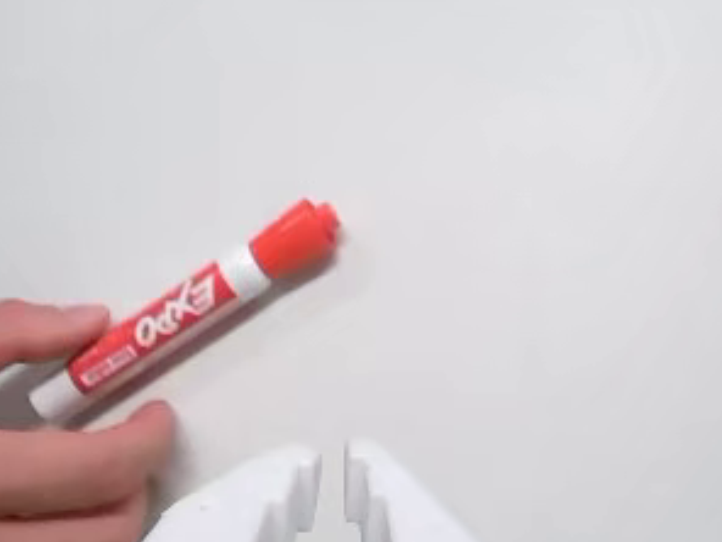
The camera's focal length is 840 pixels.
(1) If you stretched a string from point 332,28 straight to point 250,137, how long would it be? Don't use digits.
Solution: five centimetres
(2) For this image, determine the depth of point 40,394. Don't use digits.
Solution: twenty-eight centimetres
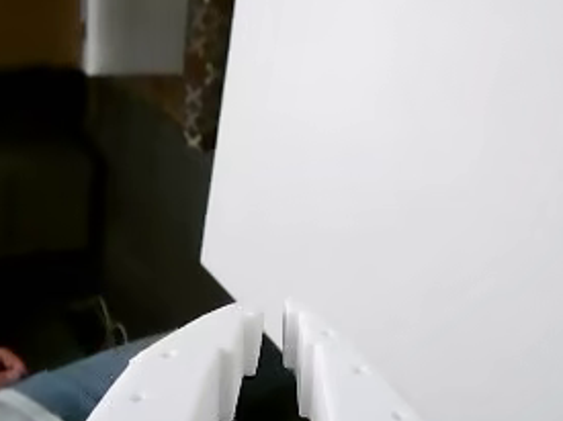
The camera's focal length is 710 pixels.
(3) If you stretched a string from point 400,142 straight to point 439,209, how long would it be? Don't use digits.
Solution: four centimetres
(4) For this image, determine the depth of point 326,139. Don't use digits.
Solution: forty-one centimetres
